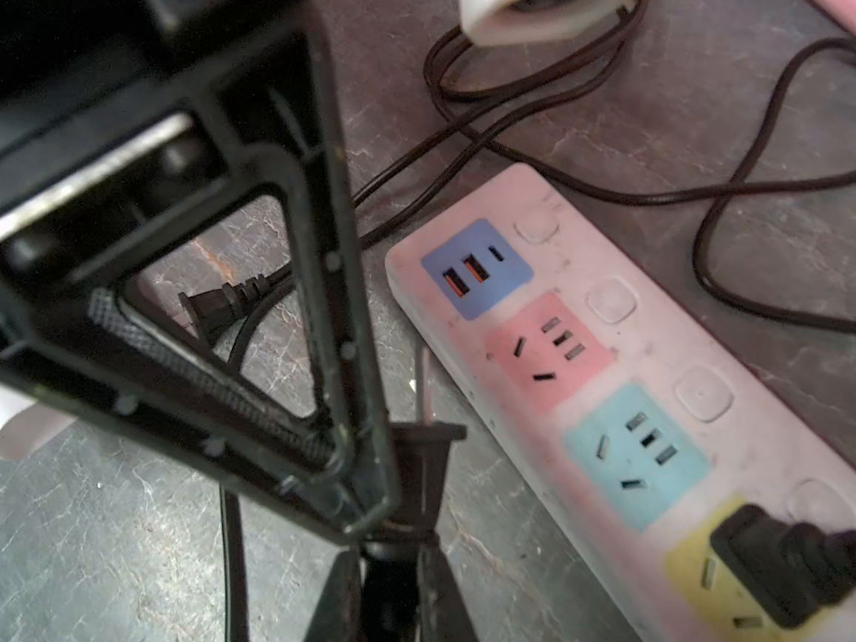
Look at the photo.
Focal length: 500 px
Input: Distance between end-effector fingertips and the power strip at (646, 436)?
Output: 4 inches
Input: How far would my fingertips travel in a straight line to get to the black plug at (798, 566)?
Output: 4 inches
